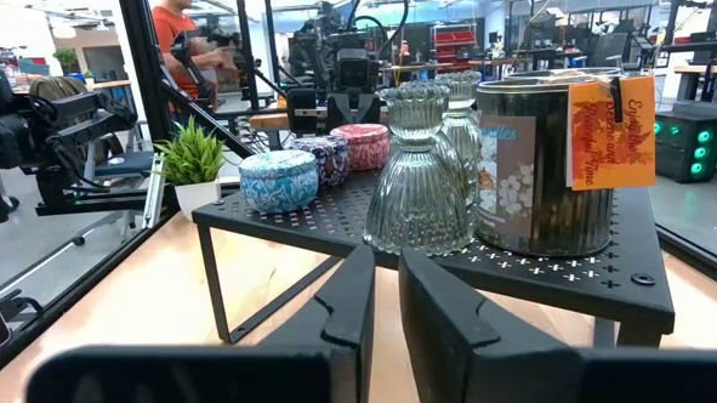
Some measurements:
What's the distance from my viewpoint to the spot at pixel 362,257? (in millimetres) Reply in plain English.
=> Somewhere near 97 mm.
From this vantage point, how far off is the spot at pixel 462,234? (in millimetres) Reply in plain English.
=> I'd say 238 mm.
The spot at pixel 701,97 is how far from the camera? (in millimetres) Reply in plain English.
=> I'd say 3508 mm.
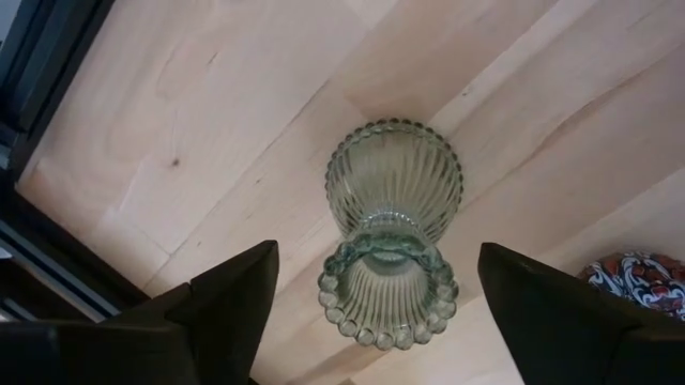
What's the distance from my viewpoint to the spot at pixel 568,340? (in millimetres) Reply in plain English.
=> Somewhere near 69 mm.
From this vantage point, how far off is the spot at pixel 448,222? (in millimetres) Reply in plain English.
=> I'd say 169 mm.
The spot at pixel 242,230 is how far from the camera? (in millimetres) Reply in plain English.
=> I'd say 202 mm.
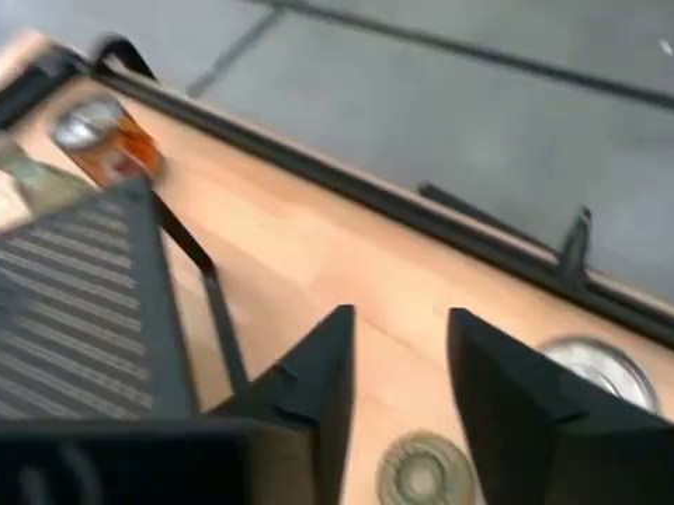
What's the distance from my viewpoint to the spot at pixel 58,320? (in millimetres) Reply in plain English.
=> Somewhere near 292 mm.
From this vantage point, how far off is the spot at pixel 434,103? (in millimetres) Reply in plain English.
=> I'd say 1634 mm.
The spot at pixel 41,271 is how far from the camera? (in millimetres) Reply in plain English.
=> I'd say 317 mm.
